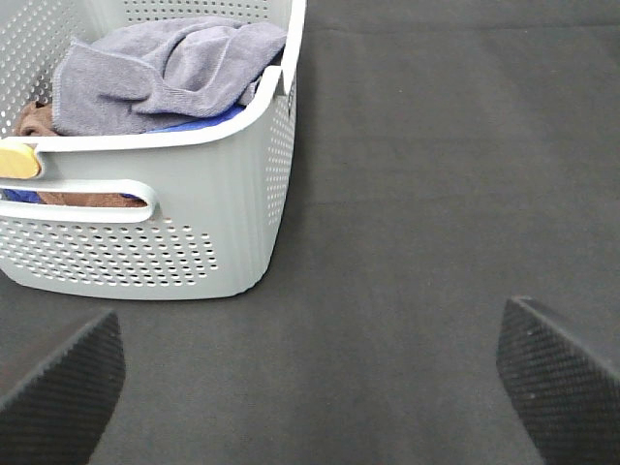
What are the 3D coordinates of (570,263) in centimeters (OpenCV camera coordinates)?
(23.2, 4.7, 42.8)

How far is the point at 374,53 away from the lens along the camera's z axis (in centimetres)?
64.6

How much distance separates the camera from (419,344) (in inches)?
14.93

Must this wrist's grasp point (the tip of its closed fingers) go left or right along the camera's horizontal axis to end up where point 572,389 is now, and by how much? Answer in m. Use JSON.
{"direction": "right", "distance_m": 0.051}

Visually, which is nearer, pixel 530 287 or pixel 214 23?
pixel 530 287

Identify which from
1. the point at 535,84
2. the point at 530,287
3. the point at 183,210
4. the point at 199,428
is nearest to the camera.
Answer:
the point at 183,210

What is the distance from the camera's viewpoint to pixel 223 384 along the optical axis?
35.9 centimetres

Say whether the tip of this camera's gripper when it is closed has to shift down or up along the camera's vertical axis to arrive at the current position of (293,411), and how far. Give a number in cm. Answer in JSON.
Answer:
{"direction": "down", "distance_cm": 11.2}

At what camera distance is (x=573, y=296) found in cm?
40.7

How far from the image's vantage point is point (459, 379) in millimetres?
362

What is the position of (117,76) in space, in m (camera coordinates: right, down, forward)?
(-0.176, -0.125, 0.445)

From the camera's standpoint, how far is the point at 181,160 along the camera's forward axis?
0.265m

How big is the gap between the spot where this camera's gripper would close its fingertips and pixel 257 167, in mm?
199

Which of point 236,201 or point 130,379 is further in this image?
point 130,379

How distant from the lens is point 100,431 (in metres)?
0.109

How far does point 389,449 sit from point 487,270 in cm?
17.7

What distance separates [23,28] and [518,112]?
0.526m

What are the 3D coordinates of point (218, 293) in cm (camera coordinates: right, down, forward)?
(-7.3, 6.7, 39.1)

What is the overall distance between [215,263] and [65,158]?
0.131m

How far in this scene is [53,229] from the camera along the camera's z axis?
31.5cm

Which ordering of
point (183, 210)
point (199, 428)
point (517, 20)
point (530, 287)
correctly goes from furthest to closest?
point (517, 20) > point (530, 287) > point (199, 428) > point (183, 210)

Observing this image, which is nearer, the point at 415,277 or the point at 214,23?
the point at 415,277

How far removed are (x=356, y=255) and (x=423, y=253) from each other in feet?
0.202

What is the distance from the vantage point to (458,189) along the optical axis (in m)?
0.486

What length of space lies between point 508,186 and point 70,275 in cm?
41.0

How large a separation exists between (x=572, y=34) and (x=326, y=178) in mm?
447

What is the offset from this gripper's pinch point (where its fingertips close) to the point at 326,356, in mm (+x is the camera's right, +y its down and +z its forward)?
(15, 81, 252)
